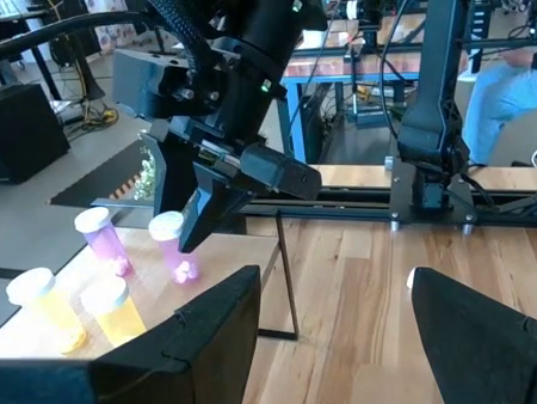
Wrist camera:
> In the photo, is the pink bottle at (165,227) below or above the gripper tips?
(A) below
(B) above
B
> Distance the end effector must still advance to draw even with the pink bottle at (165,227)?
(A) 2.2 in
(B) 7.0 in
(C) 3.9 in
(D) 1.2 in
B
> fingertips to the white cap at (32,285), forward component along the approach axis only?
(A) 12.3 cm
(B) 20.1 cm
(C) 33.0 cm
A
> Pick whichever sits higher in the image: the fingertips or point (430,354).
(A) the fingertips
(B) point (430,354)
A
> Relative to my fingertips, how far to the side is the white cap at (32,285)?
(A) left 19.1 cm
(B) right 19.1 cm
A
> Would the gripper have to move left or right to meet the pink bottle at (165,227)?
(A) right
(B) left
B
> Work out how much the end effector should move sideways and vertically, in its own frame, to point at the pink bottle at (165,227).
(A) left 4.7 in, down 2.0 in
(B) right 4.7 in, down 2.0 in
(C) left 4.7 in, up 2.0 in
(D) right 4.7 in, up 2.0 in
A
